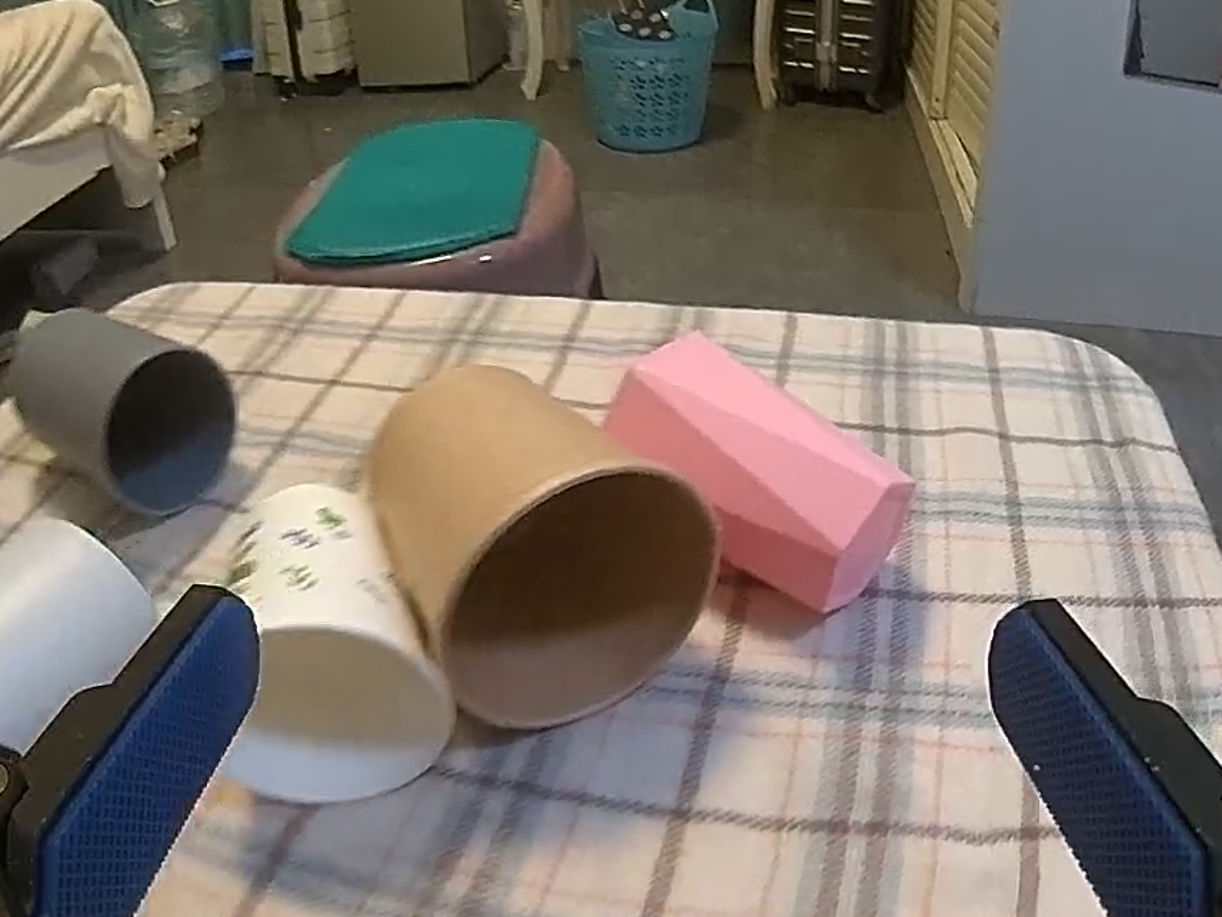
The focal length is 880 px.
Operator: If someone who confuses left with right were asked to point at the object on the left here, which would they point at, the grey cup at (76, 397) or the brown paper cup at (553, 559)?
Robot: The brown paper cup.
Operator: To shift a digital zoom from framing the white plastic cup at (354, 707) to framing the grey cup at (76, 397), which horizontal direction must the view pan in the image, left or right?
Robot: Left.
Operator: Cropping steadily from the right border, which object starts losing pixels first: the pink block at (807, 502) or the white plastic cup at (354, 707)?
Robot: The pink block.
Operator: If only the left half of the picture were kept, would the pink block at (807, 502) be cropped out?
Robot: Yes.
